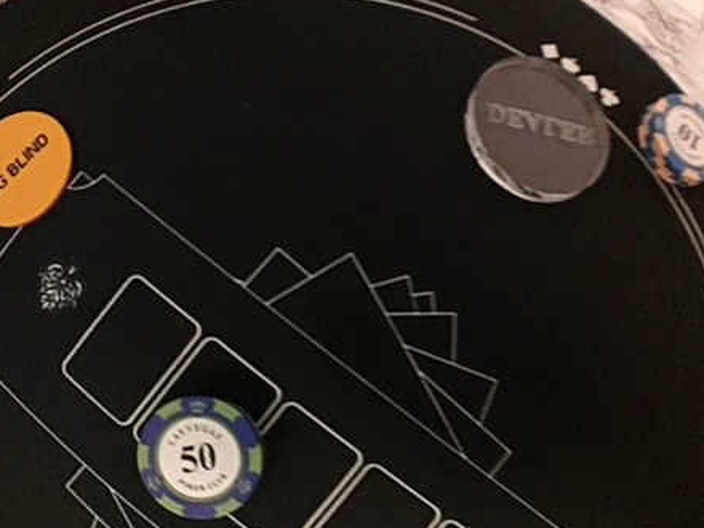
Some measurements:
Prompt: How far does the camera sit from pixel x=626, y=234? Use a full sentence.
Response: The estimated depth of pixel x=626, y=234 from the camera is 8.1 inches.

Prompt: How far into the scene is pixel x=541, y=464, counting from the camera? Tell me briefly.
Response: Along the camera's viewing axis, pixel x=541, y=464 is 7.3 inches out.

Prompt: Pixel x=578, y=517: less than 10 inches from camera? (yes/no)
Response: yes

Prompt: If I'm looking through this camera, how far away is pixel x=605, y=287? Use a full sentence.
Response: From the look of it, pixel x=605, y=287 is 7.9 inches from the camera.

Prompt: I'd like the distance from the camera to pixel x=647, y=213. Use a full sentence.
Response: Relative to the camera, pixel x=647, y=213 sits at a depth of 8.3 inches.

